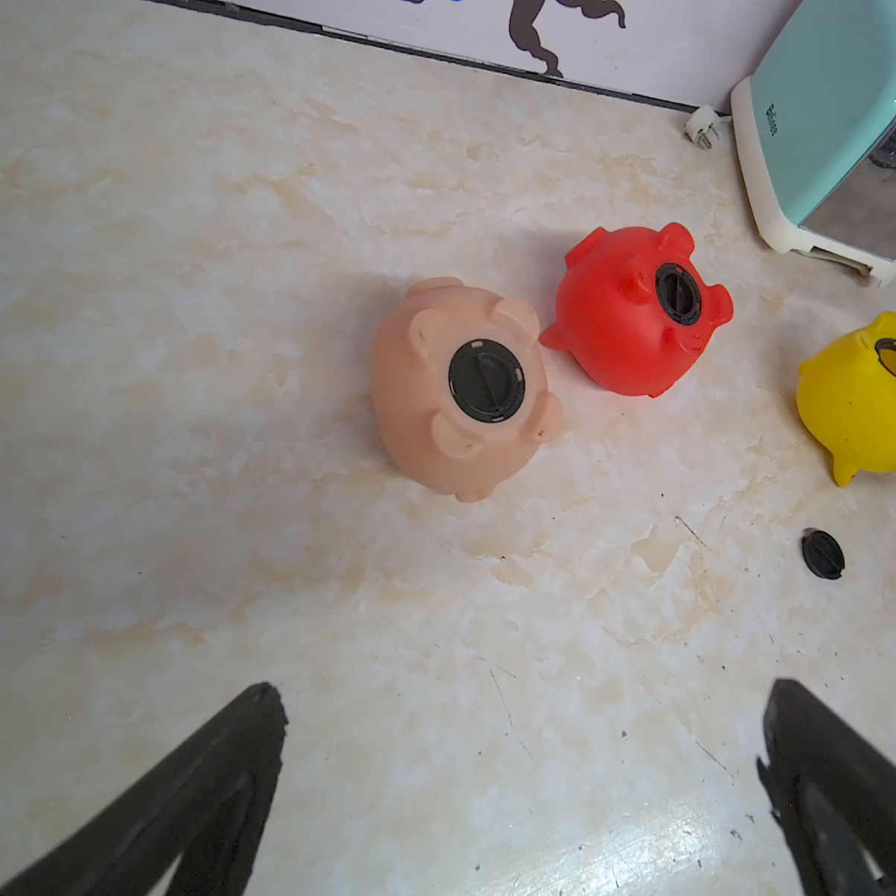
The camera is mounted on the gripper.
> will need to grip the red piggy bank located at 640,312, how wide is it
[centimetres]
11.4
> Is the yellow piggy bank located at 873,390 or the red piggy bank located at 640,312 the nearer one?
red piggy bank
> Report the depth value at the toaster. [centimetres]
43.8
